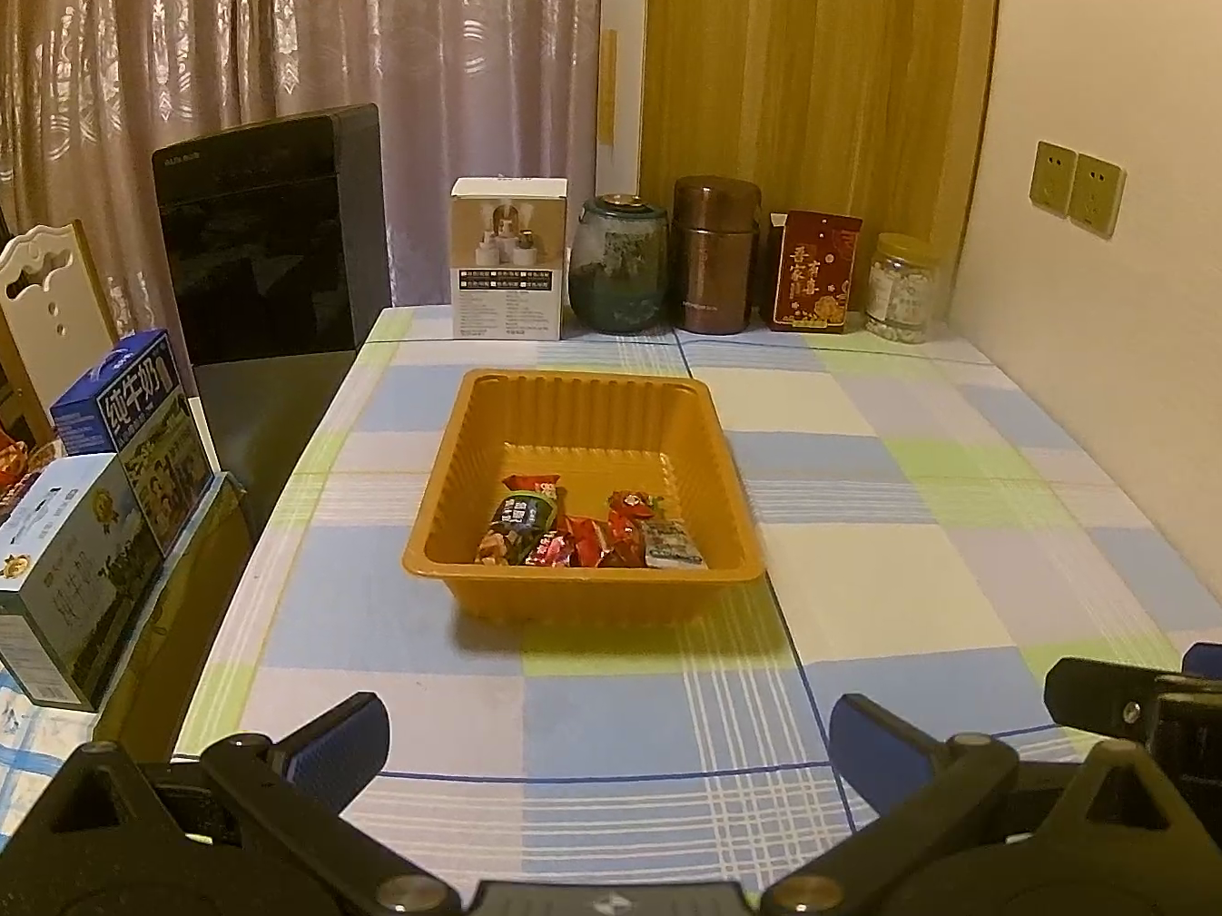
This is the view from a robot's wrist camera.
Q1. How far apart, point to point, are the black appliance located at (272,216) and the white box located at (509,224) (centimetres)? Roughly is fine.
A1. 41 cm

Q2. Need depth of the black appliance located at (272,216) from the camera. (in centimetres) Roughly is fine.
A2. I'd estimate 82 cm.

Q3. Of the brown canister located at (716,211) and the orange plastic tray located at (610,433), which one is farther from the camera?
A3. The brown canister is farther.

